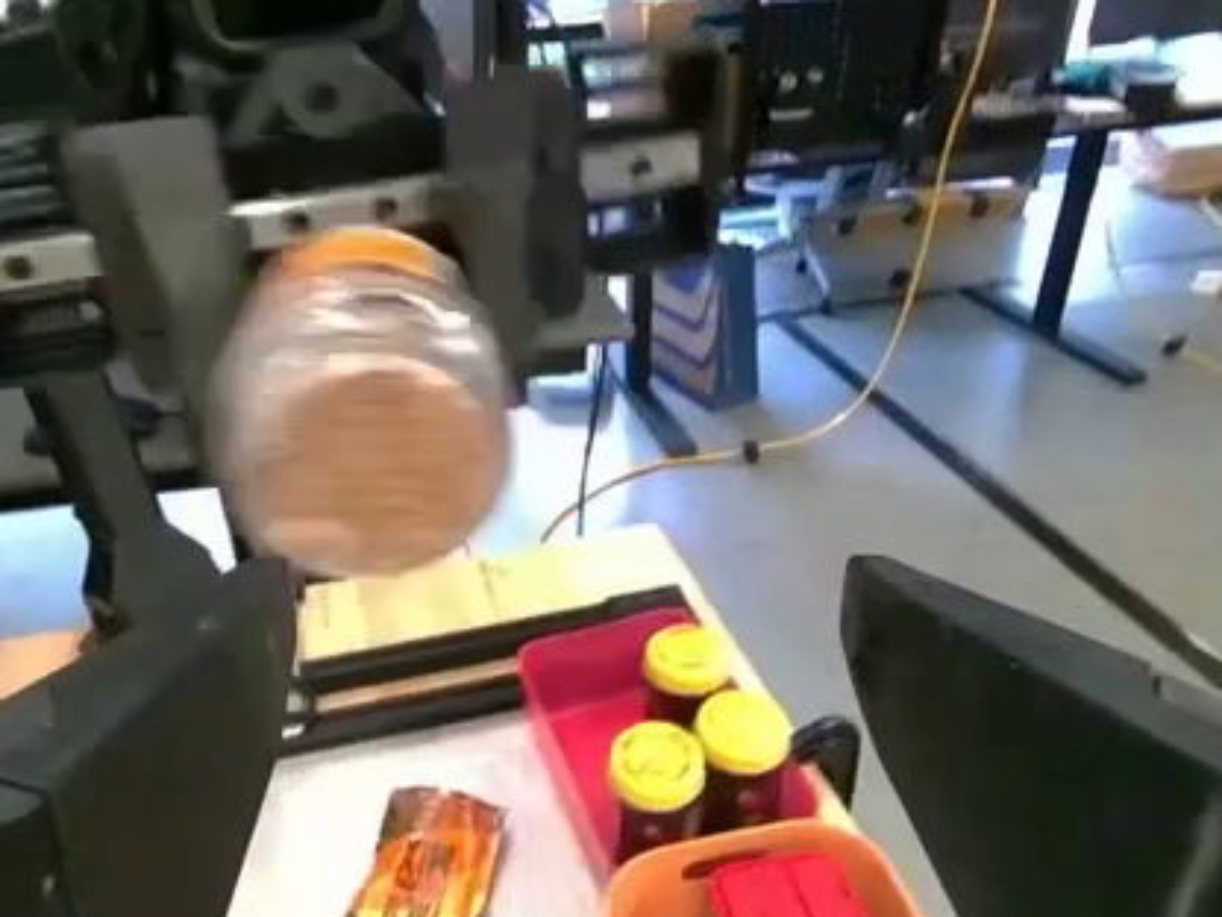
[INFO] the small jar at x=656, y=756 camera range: 50.3 centimeters
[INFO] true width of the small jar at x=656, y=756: 4.5 centimeters
